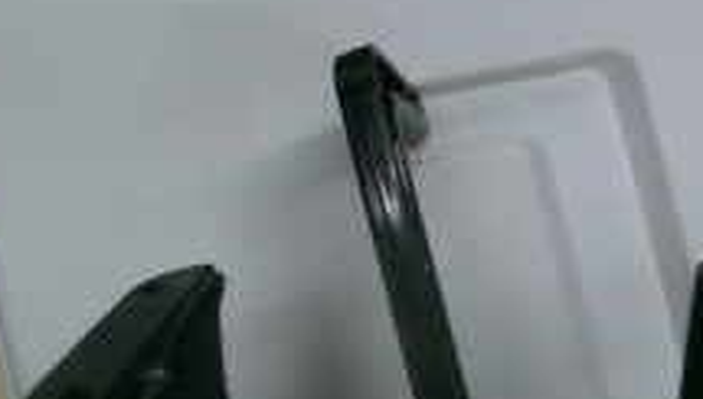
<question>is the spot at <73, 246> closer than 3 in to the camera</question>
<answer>No</answer>
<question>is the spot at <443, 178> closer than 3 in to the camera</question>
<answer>No</answer>
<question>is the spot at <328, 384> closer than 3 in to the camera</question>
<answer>No</answer>
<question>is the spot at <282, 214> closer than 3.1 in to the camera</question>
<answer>No</answer>
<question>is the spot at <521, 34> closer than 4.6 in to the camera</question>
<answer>No</answer>
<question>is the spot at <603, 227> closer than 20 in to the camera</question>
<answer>Yes</answer>
